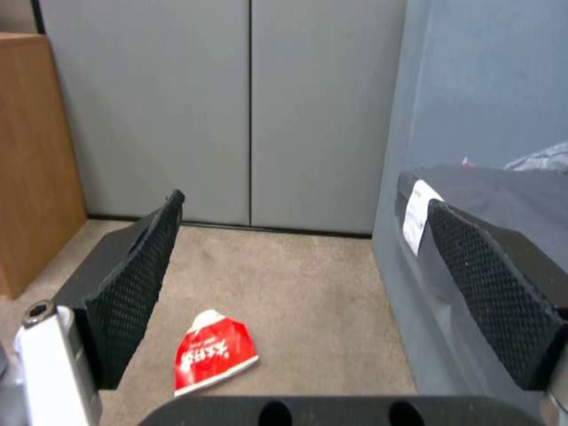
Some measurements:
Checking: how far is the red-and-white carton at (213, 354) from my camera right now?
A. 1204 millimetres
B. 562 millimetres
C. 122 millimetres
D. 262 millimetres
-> B.
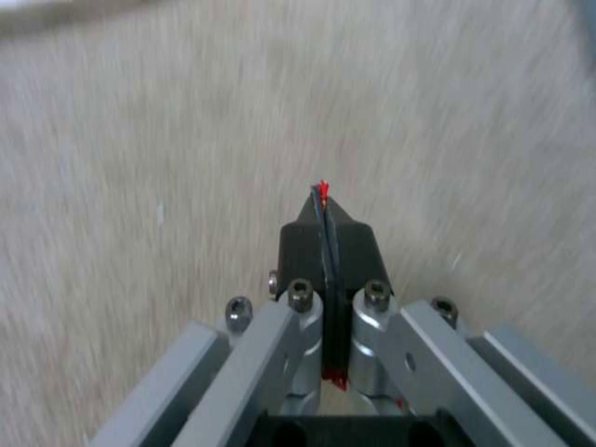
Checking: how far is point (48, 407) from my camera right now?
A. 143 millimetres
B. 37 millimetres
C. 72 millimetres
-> A.
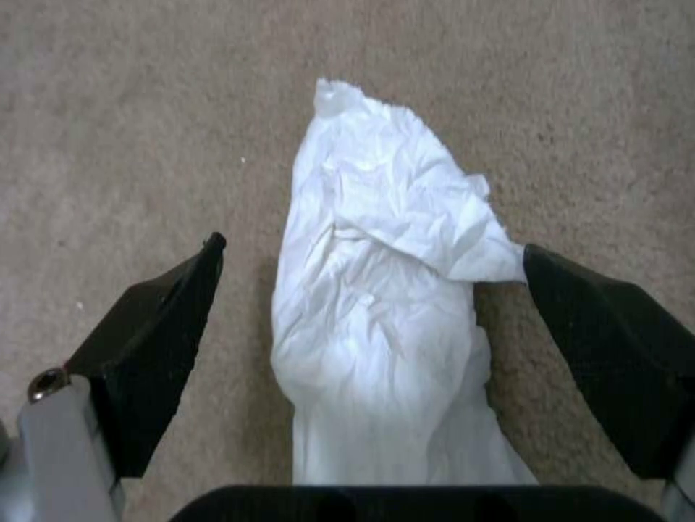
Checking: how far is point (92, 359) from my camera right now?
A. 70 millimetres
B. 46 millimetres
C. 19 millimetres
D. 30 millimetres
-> A.
